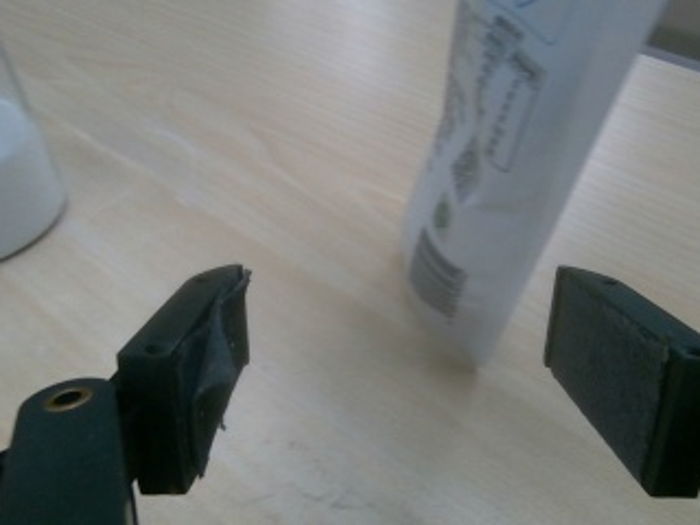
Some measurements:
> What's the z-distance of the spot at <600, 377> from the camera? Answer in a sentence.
I'd estimate 8.2 cm.
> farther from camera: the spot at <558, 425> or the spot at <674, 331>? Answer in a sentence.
That's the spot at <558, 425>.
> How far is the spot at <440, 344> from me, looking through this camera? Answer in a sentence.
It's 18.7 cm away.
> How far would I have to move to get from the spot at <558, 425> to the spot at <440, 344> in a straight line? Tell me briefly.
Looks like 5.0 cm.
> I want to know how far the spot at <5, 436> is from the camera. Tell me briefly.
Close to 15.2 cm.
